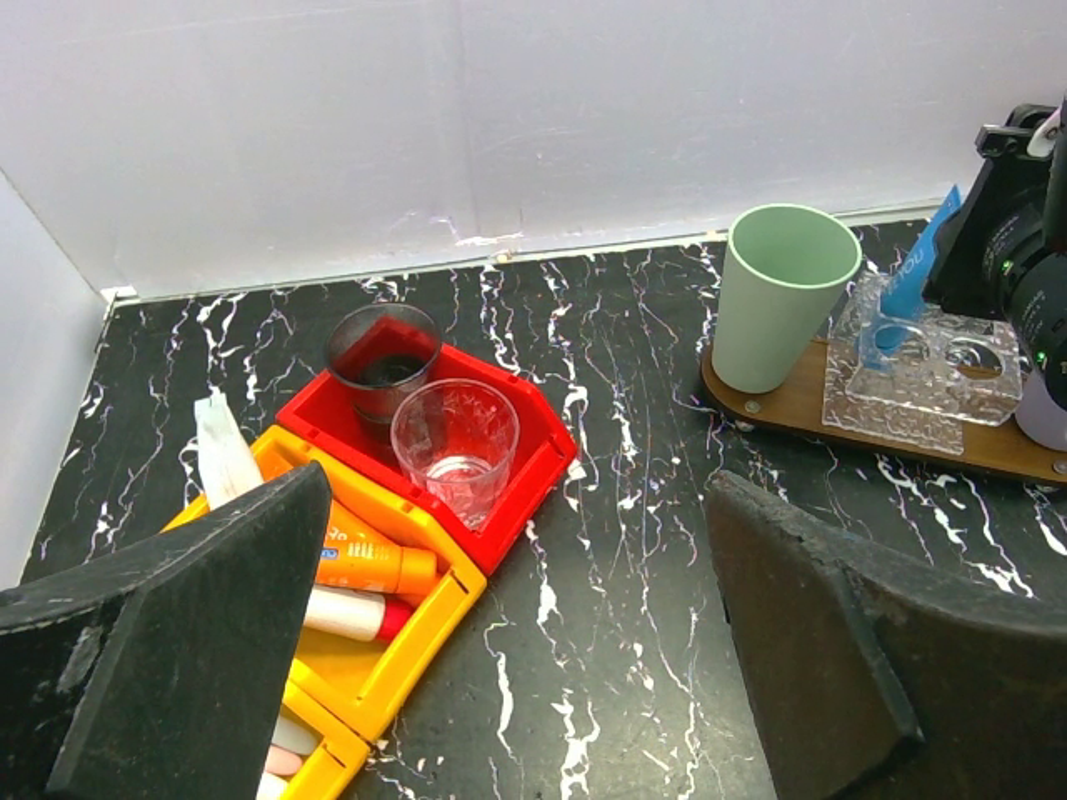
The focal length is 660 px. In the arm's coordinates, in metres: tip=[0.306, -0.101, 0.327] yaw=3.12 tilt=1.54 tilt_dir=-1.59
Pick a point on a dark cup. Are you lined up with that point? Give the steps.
Dark cup: pixel (384, 349)
Where the gripper would land if lowered vertically: (526, 754)
Error right in the image ≈ -0.109 m
Error up in the image ≈ 0.264 m
Image right, in the arm's axes = (cos(yaw), sin(yaw)) = (cos(3.12), sin(3.12)) = (-1.000, 0.022)
Image up, in the arm's axes = (-sin(yaw), cos(yaw)) = (-0.022, -1.000)
Move = error right × image right + error up × image up = -0.109 × (-1.000, 0.022) + 0.264 × (-0.022, -1.000) = (0.103, -0.266) m
Target = tip + move = (0.306, -0.101) + (0.103, -0.266) = (0.409, -0.367) m
Distance to move = √(0.103² + (-0.266)²) = 0.285 m
Lined up (within 0.02 m)? 0.285 ≥ 0.02, so no
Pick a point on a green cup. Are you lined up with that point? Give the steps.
Green cup: pixel (791, 254)
Where the gripper would land if lowered vertically: (526, 754)
Error right in the image ≈ 0.196 m
Error up in the image ≈ 0.310 m
Image right, in the arm's axes = (cos(yaw), sin(yaw)) = (cos(3.12), sin(3.12)) = (-1.000, 0.022)
Image up, in the arm's axes = (-sin(yaw), cos(yaw)) = (-0.022, -1.000)
Move = error right × image right + error up × image up = 0.196 × (-1.000, 0.022) + 0.310 × (-0.022, -1.000) = (-0.203, -0.306) m
Target = tip + move = (0.306, -0.101) + (-0.203, -0.306) = (0.103, -0.407) m
Distance to move = √((-0.203)² + (-0.306)²) = 0.367 m
Lined up (within 0.02 m)? 0.367 ≥ 0.02, so no
